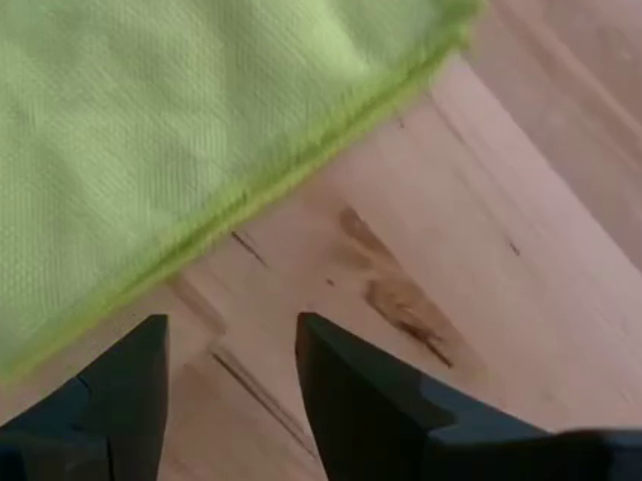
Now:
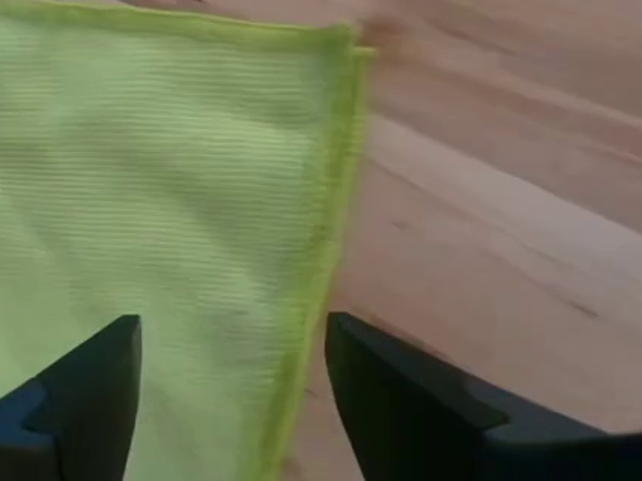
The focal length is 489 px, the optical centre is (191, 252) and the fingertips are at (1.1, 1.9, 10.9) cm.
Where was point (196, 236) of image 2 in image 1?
[209, 68]
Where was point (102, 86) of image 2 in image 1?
out of view
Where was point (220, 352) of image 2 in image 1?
[153, 183]
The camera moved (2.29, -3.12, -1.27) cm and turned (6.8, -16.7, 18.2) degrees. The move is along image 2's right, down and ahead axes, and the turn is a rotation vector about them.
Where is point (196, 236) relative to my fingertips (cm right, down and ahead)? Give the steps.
In image 1: (209, 68)
Lens distortion: small
Corrected for the turn = (209, 68) rotated by (-6.8, 16.7, -18.2) degrees = (301, 107)
Parallax in y = 107 - 236 = -129 px
Pixels from centre = 107 - 252 = -145 px
Depth = (focal length × move down - pixels from centre × move ahead) / parallax = (489 × (-3.12) - (-145) × (-1.27)) / (-129) = (-1525.68 - 184.15) / (-129) = -1709.83 / (-129) = 13.3 cm
Right of the camera = (x - centre x) × depth / focal length = (196 - 191) × 13.3 / 489 = 0.1 cm
Down from the camera = (y - centre y) × depth / focal length = (236 - 252) × 13.3 / 489 = -0.4 cm
From the fingertips = (right, down, depth) - fingertips = (0.1, -0.4, 13.3) - (1.1, 1.9, 10.9) = (-1.0, -2.3, 2.4) cm
Would closing now pinch that exact spot? no
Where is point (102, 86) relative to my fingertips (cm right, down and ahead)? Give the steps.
In image 1: out of view, so can't triangulate
Estimated depth ≈ 14.2 cm
Right of the camera = (x - centre x) × depth / focal length = (102 - 191) × 14.2 / 489 = -2.6 cm
Down from the camera = (y - centre y) × depth / focal length = (86 - 252) × 14.2 / 489 = -4.8 cm
From the fingertips = (right, down, depth) - fingertips = (-2.6, -4.8, 14.2) - (1.1, 1.9, 10.9) = (-3.7, -6.7, 3.3) cm
Would closing now pinch that exact spot? no
